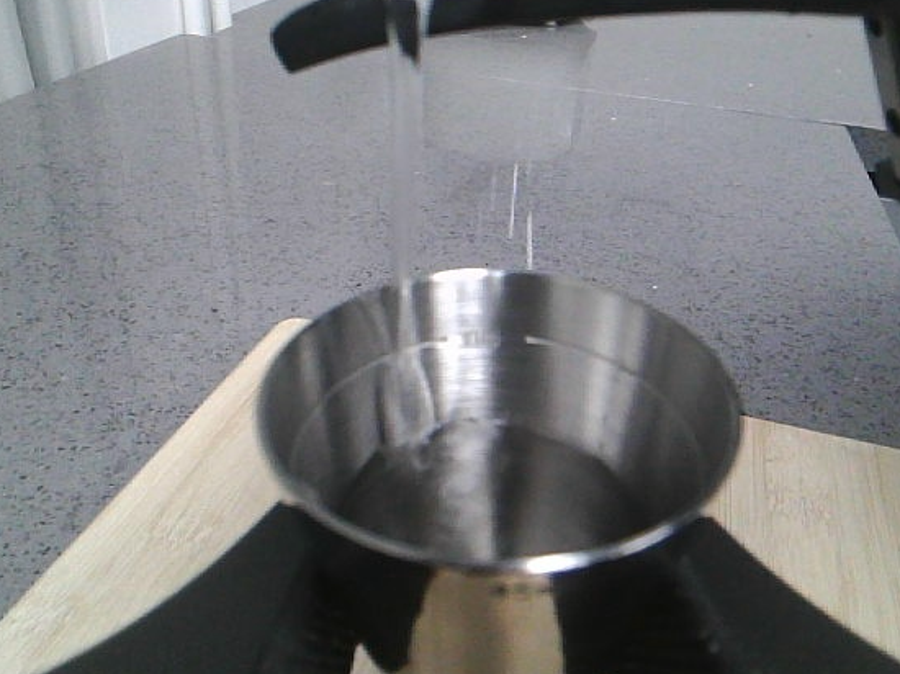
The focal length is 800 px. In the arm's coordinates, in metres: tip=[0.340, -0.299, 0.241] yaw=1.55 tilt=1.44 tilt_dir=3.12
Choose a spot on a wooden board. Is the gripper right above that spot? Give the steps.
Wooden board: at (892, 539)
Spot straight below the gripper: (485, 486)
Offset right in the image ≈ 0.136 m
Offset up in the image ≈ 0.101 m (measured parallel to the ground, though from here the point appears below the landing spot)
Image right, in the arm's axes = (cos(yaw), sin(yaw)) = (cos(1.55), sin(1.55)) = (0.021, 1.000)
Image up, in the arm's axes = (-sin(yaw), cos(yaw)) = (-1.000, 0.021)
Move = offset right * image right + offset up * image up = 0.136 * (0.021, 1.000) + 0.101 * (-1.000, 0.021) = (-0.098, 0.138) m
Target = tip + move = (0.340, -0.299) + (-0.098, 0.138) = (0.242, -0.161) m
Distance to move = sqrt((-0.098)^2 + 0.138^2) = 0.169 m
Lined up (within 0.02 m)? 0.169 >= 0.02, so no
